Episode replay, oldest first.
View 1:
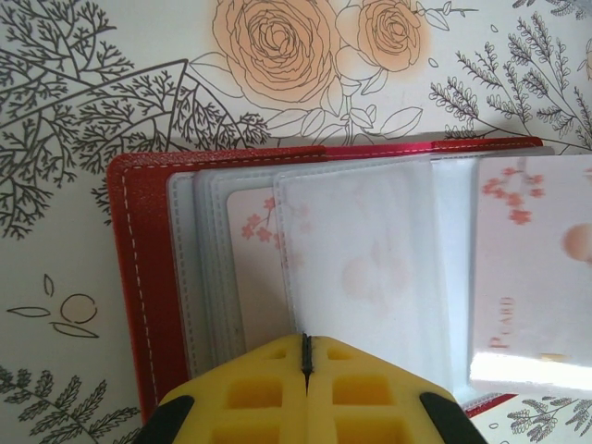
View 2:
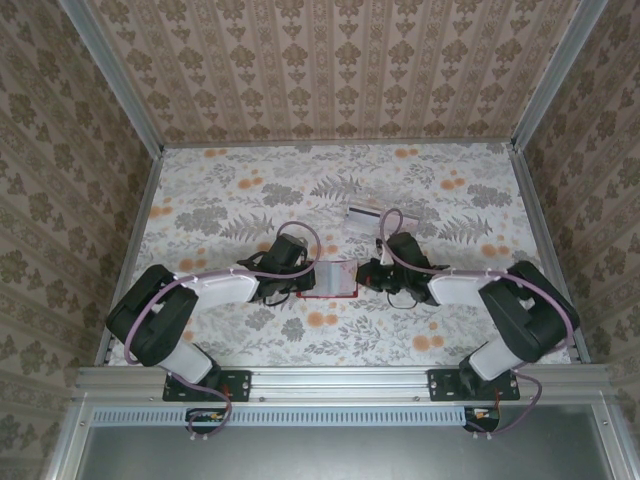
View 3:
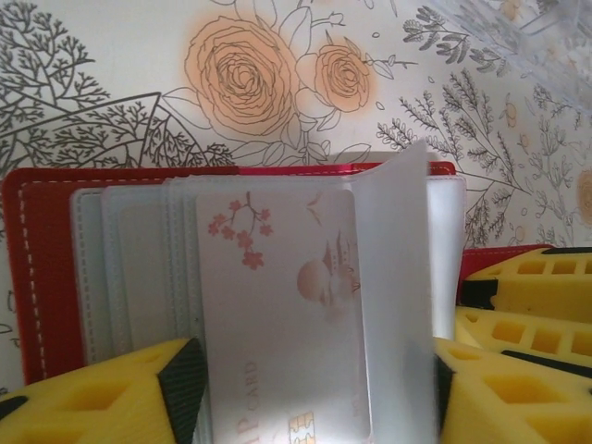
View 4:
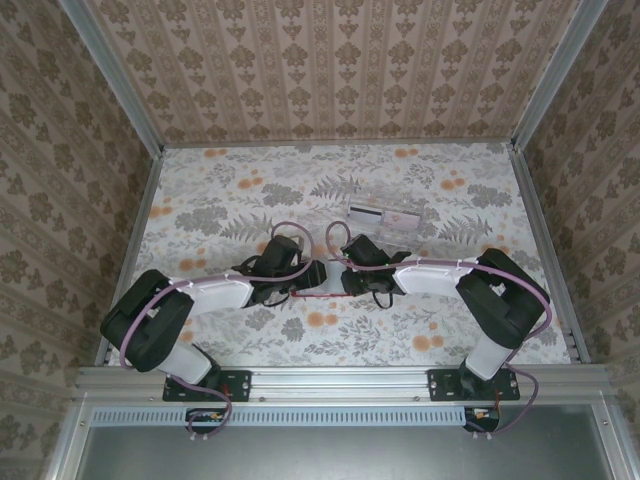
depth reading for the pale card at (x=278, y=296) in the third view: 9.6 centimetres
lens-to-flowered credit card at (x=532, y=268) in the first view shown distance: 11.4 centimetres
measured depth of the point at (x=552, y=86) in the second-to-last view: 22.9 centimetres
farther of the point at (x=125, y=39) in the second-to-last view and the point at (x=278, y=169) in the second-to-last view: the point at (x=278, y=169) in the second-to-last view
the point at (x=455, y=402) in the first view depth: 6.0 centimetres
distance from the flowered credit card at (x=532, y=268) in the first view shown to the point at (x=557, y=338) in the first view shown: 2.3 centimetres
